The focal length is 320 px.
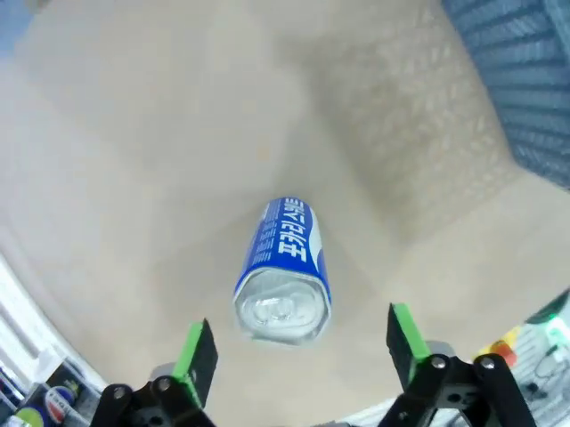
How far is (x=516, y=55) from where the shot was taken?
16.1 centimetres

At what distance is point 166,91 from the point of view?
9.51 inches

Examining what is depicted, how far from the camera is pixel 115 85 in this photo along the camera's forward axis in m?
0.24

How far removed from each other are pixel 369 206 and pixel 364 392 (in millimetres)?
236

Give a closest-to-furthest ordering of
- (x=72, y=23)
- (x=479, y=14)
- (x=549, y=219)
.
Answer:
(x=479, y=14)
(x=72, y=23)
(x=549, y=219)

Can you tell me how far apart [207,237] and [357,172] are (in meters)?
0.15

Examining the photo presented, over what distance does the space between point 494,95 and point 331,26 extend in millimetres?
153

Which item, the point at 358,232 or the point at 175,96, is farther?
the point at 358,232

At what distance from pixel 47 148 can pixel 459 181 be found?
0.41 meters

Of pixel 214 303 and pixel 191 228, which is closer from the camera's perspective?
pixel 191 228

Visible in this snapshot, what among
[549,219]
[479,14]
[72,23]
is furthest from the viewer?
[549,219]

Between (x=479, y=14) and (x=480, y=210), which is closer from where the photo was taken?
(x=479, y=14)

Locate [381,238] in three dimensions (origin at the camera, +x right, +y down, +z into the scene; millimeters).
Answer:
(83, 8, 286)

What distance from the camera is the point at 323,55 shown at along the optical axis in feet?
0.76

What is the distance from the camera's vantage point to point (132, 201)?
10.90 inches

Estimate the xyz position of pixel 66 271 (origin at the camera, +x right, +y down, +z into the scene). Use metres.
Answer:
(-0.258, 0.048, 0.306)

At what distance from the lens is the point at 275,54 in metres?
0.23

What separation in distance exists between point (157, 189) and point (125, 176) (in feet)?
0.12

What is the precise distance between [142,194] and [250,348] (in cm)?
19.4

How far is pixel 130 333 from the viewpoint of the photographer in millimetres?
331

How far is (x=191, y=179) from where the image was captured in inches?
10.61

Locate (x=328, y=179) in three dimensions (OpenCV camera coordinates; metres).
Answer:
(0.031, -0.043, 0.268)

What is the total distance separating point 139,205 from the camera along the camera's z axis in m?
0.28
